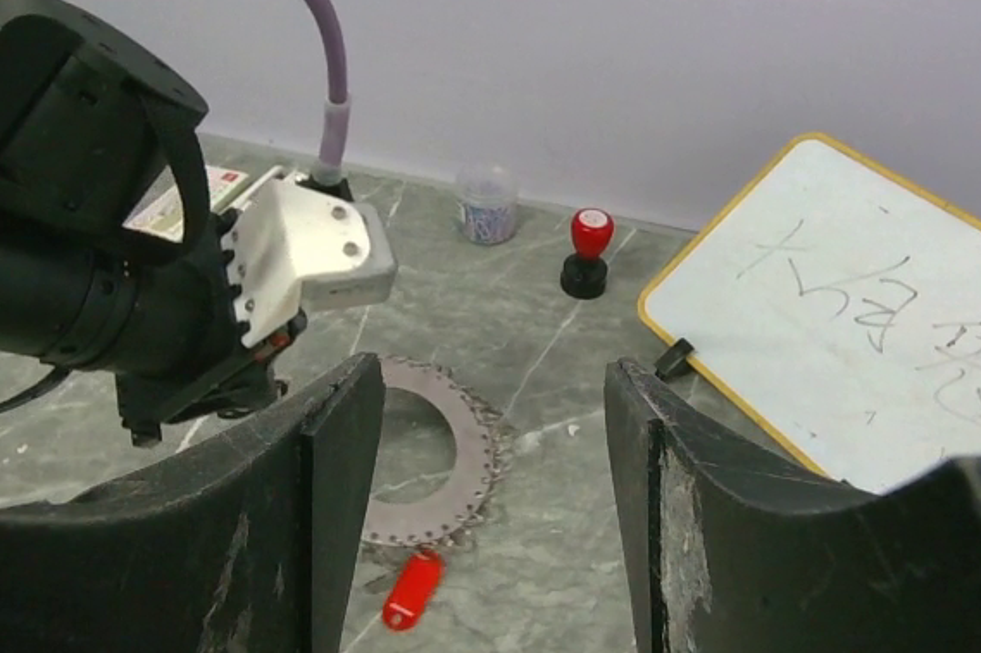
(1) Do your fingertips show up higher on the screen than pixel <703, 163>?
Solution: No
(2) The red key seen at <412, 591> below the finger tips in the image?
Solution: Yes
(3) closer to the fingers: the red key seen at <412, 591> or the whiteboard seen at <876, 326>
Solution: The red key
